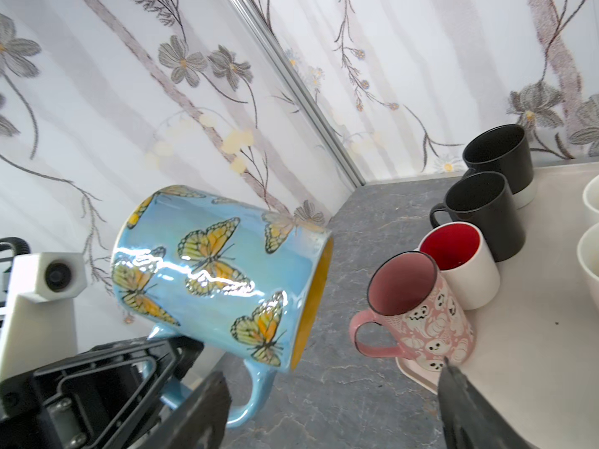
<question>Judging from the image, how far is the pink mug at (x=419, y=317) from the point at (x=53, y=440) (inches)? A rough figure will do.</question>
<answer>11 inches</answer>
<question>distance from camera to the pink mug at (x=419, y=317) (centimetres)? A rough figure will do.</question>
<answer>28 centimetres</answer>
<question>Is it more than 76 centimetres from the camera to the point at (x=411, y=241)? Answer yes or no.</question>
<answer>no</answer>
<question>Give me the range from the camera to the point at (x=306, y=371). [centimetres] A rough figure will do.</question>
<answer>49 centimetres</answer>
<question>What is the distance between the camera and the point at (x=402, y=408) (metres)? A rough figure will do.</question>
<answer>0.34 metres</answer>
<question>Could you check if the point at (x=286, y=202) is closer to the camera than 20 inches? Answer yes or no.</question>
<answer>no</answer>
